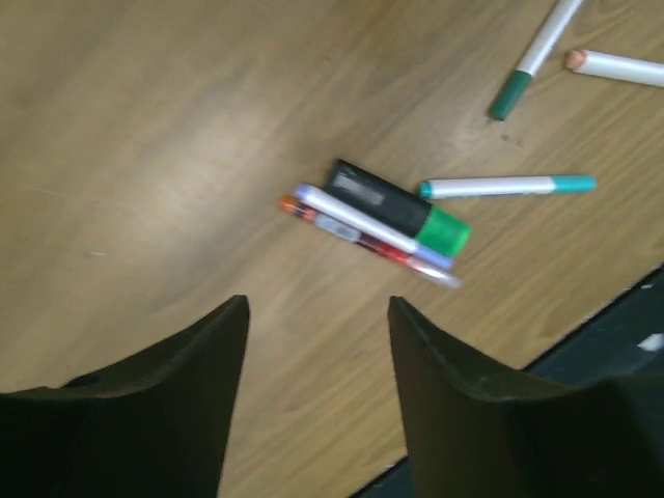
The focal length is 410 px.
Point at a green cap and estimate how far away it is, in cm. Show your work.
Pixel: (443, 233)
Endpoints: (424, 223), (463, 244)
Apparent span = √((463 - 424)² + (244 - 223)²) = 44 px
Real span ≈ 3.2 cm
Distance = focal length · real span / apparent span = 410 · 3.2 / 44 = 29.8 cm
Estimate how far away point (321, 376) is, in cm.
33.1
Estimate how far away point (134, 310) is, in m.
0.303
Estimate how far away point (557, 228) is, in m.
0.300
